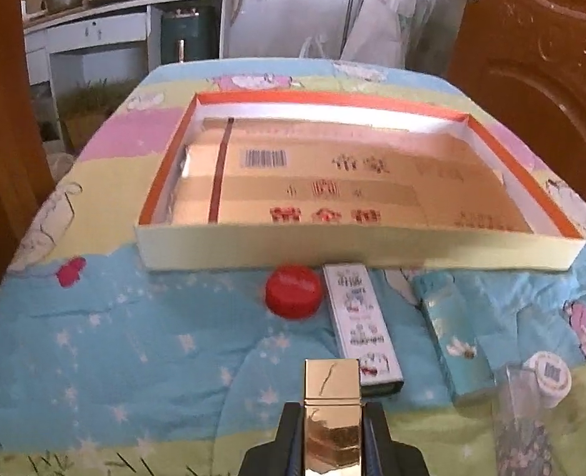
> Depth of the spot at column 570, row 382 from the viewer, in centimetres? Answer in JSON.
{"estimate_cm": 15.3}
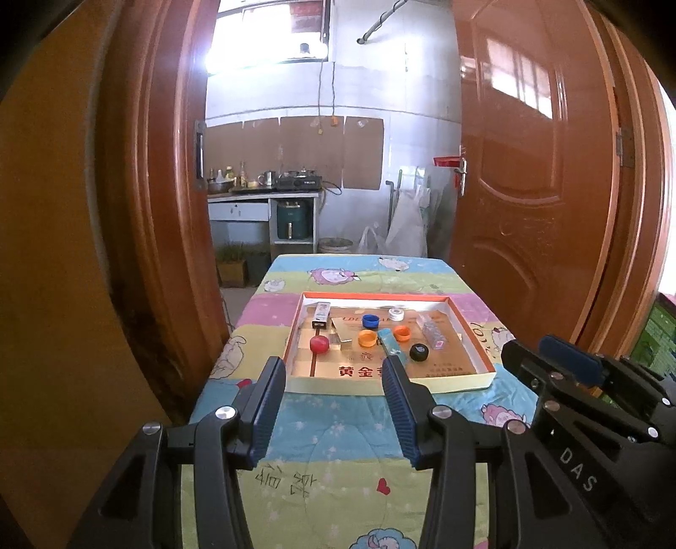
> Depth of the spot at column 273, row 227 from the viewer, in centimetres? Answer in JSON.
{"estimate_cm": 185.9}
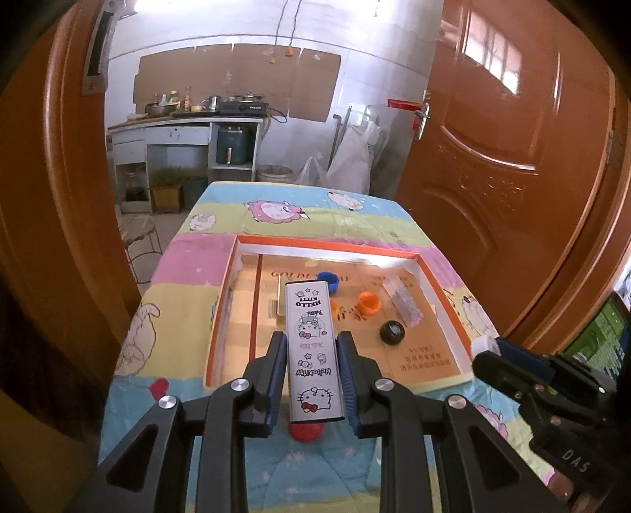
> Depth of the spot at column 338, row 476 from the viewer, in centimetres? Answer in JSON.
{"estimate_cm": 15.4}
